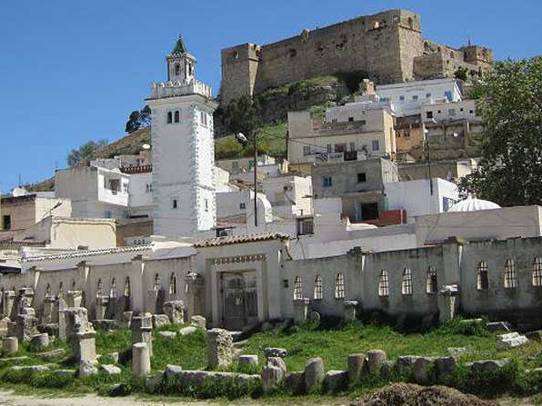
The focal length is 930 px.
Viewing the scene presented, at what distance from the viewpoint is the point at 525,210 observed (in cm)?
2896

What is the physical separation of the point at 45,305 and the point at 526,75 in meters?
23.4

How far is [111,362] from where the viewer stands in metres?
24.1

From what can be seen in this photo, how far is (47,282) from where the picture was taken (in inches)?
1499

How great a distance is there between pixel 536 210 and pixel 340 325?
7344 millimetres

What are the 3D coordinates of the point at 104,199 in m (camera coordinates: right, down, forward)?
(-11.58, -0.25, 64.45)

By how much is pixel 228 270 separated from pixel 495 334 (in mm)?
10500

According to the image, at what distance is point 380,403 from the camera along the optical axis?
14704 mm

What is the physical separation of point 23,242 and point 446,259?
101ft

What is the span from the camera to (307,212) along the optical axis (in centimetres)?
5909

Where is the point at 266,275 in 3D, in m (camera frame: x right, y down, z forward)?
(-0.13, 2.34, 29.96)

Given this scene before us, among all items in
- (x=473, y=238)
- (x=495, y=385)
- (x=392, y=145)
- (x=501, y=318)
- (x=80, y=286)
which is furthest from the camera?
(x=392, y=145)

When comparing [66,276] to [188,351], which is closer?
[188,351]

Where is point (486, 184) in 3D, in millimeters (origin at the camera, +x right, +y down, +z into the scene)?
(9782, -828, 42626)

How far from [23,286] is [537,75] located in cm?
2441

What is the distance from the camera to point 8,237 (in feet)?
174

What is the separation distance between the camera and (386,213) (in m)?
46.4

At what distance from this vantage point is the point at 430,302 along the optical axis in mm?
25866

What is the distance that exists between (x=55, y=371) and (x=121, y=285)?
11.6 m

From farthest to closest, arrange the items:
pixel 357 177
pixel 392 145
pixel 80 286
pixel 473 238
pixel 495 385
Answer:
pixel 392 145 > pixel 357 177 > pixel 80 286 > pixel 473 238 > pixel 495 385

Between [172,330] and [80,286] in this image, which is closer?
[172,330]

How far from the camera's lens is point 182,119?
186 feet

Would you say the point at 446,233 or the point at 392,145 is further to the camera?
the point at 392,145
